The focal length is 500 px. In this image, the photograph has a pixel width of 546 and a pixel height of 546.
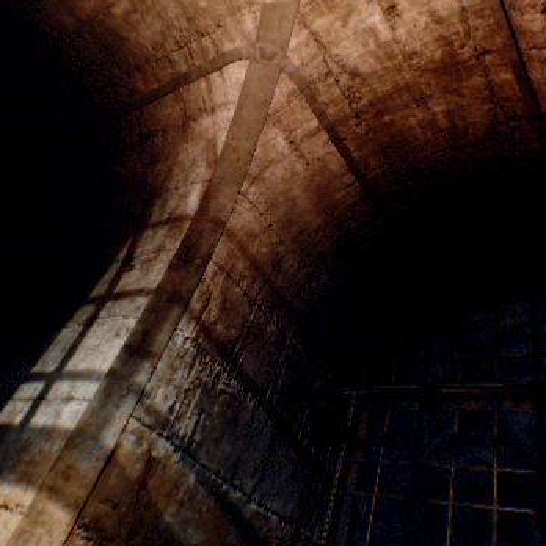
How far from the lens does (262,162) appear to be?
7.35 feet

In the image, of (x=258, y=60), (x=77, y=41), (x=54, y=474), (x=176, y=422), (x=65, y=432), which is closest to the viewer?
(x=54, y=474)

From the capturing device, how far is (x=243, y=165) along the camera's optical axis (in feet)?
7.26

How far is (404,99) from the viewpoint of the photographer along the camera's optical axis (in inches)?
83.9

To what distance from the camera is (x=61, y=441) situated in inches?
69.0

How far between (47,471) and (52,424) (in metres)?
0.18

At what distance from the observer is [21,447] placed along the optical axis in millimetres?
1850

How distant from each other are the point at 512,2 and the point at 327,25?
72cm

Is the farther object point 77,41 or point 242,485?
point 77,41

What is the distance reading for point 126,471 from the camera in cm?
176

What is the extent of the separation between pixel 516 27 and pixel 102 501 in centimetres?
207

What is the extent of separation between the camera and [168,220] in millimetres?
2303

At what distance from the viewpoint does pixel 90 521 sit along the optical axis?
1.66 metres

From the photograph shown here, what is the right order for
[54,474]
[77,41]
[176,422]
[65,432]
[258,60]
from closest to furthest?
[54,474] < [65,432] < [176,422] < [258,60] < [77,41]

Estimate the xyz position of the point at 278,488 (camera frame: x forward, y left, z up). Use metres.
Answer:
(2.32, -0.03, -0.91)

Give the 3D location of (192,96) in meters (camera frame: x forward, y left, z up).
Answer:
(2.30, 0.38, 0.84)

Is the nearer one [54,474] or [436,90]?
[54,474]

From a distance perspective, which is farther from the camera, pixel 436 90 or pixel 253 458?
pixel 253 458

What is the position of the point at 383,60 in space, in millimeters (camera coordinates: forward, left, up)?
(2015, -472, 912)

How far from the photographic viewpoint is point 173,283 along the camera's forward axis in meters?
2.06

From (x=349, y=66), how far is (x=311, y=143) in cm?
39

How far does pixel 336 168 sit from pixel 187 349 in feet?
3.54

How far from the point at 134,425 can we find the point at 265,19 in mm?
1610
